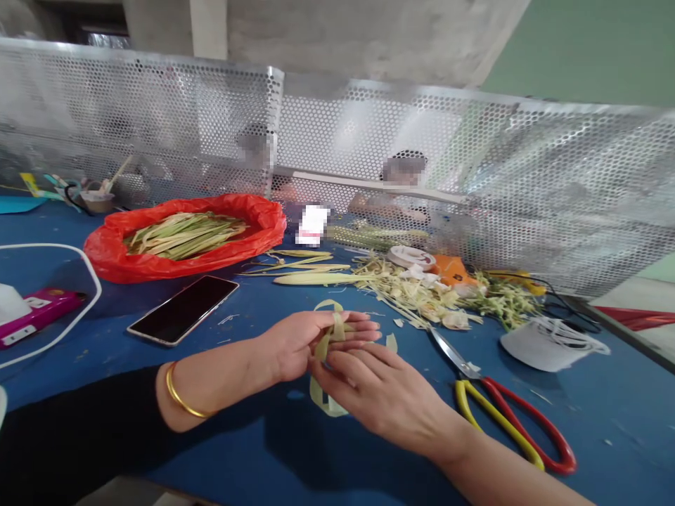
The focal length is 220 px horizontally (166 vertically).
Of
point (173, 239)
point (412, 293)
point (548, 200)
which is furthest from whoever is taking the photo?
point (548, 200)

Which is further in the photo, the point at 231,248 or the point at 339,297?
the point at 339,297

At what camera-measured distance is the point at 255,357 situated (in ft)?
0.624

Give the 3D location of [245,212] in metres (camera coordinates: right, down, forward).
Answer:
(-0.236, -0.138, 0.524)

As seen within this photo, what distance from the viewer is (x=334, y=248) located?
664mm

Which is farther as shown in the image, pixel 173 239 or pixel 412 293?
pixel 412 293

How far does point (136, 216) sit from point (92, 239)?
5.80 inches

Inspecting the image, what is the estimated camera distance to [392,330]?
0.395 m

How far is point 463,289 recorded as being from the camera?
1.761 feet

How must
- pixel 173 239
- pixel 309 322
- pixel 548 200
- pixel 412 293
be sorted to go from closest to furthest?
1. pixel 309 322
2. pixel 173 239
3. pixel 412 293
4. pixel 548 200

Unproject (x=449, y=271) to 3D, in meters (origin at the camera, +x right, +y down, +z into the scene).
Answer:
(0.247, 0.056, 0.553)

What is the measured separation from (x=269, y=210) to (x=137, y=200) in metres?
0.595

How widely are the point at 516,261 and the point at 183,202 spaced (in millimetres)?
877

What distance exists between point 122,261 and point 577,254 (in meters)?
0.949

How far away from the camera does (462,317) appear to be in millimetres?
453

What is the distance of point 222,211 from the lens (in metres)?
0.542

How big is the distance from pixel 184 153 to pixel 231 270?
1330mm

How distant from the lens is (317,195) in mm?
1276

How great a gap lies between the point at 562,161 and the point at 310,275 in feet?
1.940

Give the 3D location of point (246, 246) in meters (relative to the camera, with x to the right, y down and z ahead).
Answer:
(-0.175, -0.015, 0.392)

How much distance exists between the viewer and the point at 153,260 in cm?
27.1

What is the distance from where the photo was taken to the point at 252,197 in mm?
501
